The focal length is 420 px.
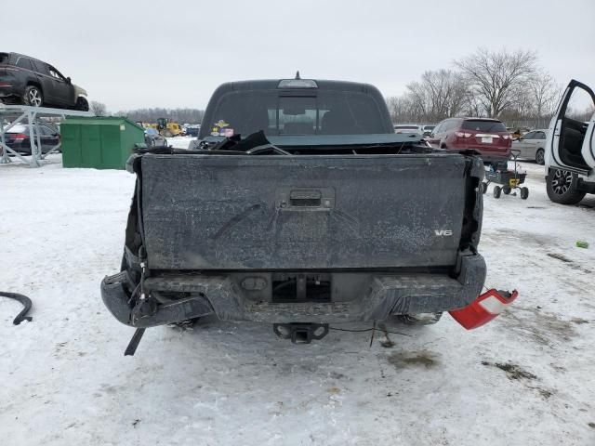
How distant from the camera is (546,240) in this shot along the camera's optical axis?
664cm

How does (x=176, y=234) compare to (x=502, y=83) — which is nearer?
(x=176, y=234)

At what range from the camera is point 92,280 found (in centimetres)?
468

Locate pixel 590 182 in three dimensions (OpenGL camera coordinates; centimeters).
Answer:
(595, 82, -859)

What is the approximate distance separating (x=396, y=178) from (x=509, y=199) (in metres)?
9.43

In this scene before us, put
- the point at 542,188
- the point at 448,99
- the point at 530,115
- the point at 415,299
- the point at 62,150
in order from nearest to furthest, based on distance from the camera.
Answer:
the point at 415,299
the point at 542,188
the point at 62,150
the point at 530,115
the point at 448,99

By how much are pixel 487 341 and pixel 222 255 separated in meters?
2.35

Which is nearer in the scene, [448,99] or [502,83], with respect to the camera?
[502,83]

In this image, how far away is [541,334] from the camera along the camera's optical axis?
11.7 feet

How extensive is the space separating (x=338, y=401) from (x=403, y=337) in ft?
3.48

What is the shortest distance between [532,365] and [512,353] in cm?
18

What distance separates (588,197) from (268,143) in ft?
37.3

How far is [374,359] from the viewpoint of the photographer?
3.15 metres

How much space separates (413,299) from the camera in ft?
7.90

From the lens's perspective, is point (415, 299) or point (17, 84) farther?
point (17, 84)

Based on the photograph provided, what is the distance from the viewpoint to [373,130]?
436 cm

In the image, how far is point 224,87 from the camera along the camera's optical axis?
4.38 metres

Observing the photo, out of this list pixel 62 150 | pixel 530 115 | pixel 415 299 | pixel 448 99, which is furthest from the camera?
pixel 448 99

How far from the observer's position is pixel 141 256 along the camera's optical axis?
7.97 feet

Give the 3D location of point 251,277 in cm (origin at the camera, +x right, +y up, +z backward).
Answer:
(-28, -33, -256)

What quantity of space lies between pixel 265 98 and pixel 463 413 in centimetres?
331

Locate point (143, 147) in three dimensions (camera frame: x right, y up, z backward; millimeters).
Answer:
(-973, 479, -2678)

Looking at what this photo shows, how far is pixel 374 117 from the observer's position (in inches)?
173
